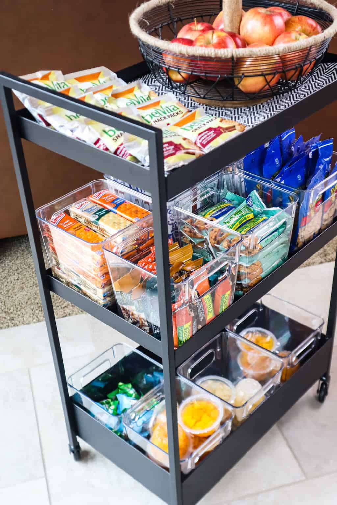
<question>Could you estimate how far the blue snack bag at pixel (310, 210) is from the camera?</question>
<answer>4.9 feet.</answer>
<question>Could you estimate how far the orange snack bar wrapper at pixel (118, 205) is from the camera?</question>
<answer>4.8 feet.</answer>
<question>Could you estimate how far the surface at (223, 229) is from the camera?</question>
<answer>4.6 feet.</answer>
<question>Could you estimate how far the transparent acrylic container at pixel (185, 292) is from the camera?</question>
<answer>4.3 feet.</answer>
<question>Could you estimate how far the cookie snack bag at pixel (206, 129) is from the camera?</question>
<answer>4.1 feet.</answer>
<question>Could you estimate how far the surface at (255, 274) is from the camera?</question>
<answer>4.7 feet.</answer>
